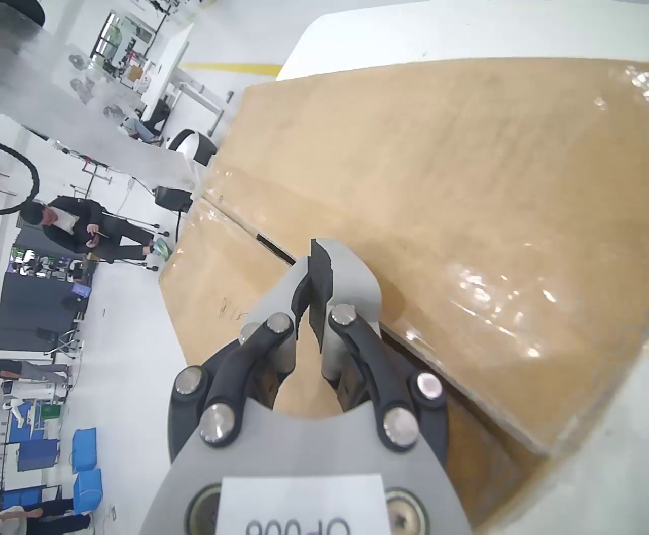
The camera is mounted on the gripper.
In the depth comparison of point column 107, row 364 and point column 561, row 103, the closer one is point column 561, row 103.
Point column 356, row 190 has a depth from the camera of 5in.
The depth at point column 142, row 5 is 157in.
The picture puts point column 99, row 347 at a depth of 116in.
The camera sees point column 422, row 120 at a depth of 4in.
A straight line from point column 422, row 120 to point column 561, row 103 would be 2in long.
Measured in 3D, the distance from point column 356, row 190 to point column 142, row 5 is 272in.
A string stretched from point column 107, row 364 to point column 99, row 347 would measure 21in.
